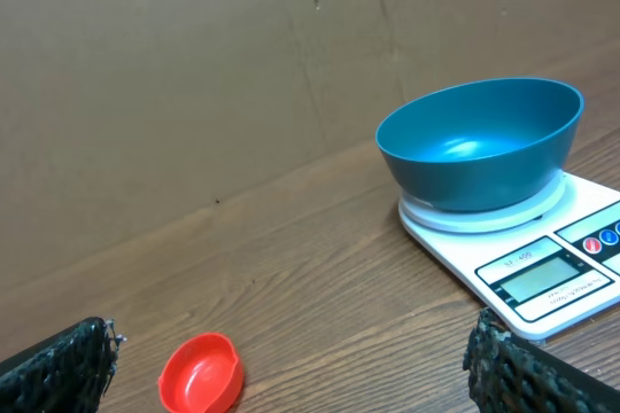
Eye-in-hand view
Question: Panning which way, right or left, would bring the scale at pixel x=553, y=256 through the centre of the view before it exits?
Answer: Right.

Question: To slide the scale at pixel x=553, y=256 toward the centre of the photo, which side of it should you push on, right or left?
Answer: Right.

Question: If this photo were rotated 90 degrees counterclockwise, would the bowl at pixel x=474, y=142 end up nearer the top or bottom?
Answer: Top.

